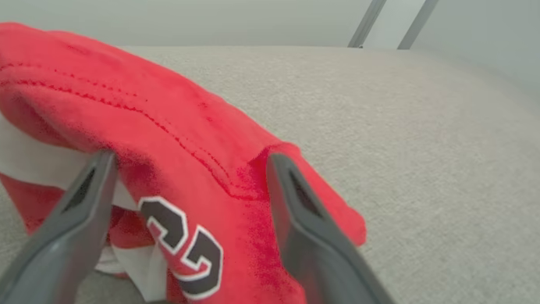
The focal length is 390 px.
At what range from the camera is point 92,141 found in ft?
0.313

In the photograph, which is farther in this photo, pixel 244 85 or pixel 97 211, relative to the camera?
pixel 244 85

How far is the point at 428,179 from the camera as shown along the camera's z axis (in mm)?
342

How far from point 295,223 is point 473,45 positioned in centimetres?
102.3

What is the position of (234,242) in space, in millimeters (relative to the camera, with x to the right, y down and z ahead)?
(-11, 27, 115)

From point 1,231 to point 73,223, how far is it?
127 millimetres

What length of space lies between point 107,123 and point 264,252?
6.2 centimetres

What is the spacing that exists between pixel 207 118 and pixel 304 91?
28.3cm

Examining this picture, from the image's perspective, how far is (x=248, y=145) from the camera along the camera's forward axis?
0.422 ft

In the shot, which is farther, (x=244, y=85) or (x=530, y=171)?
(x=530, y=171)

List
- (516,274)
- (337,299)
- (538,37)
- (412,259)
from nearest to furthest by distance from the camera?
1. (337,299)
2. (412,259)
3. (516,274)
4. (538,37)

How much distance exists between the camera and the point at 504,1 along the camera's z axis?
901 mm

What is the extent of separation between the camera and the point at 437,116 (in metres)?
0.474

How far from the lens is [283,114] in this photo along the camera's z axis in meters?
0.335

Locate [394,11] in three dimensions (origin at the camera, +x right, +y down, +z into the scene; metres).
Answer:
(0.339, -0.390, 1.125)

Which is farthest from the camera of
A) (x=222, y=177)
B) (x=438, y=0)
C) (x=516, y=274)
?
(x=438, y=0)

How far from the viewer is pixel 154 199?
0.331ft

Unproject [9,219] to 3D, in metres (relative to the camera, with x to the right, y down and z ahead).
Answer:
(-0.126, 0.034, 0.166)

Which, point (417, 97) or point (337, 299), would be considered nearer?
point (337, 299)

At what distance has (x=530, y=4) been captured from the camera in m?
0.866

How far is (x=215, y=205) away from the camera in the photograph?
114mm

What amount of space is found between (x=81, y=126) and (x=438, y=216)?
27.5cm
